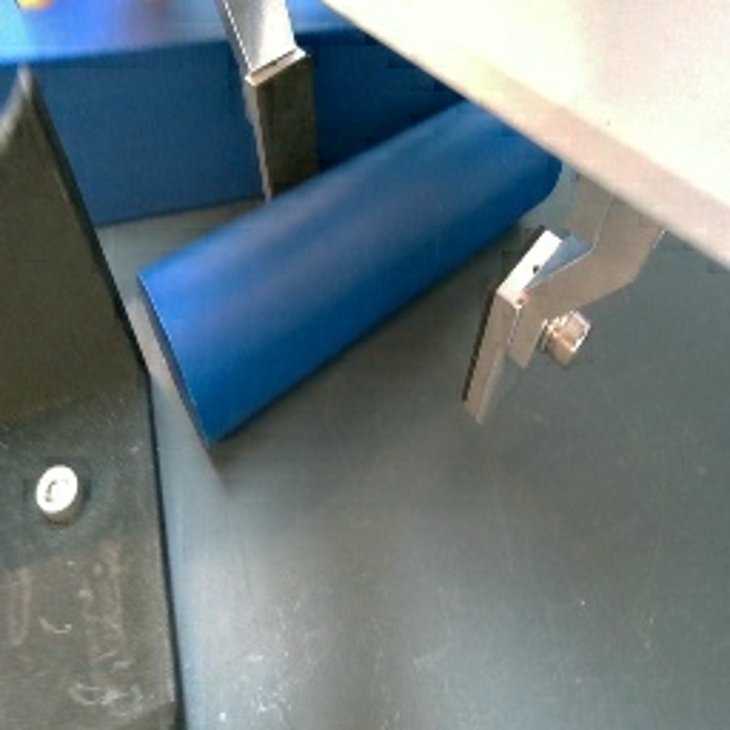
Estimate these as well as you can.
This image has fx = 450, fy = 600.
> How far back from the lens is the spot at <178, 198>? Measure in mm. Tell me briefly.
I'd estimate 176 mm.
> When you look at this photo, can you tell me which of the two, the spot at <289, 61> or the spot at <643, 369>, is positioned farther away from the camera that took it? Tell me briefly.
The spot at <643, 369> lies farther out.
> How far is the spot at <337, 574> from where the picture was taken? Measure in mm. Tell me briefly.
Close to 121 mm.
> Given the spot at <691, 272> and the spot at <640, 697>, return the one closer to the camera. Tell me briefly.
The spot at <640, 697> is closer to the camera.
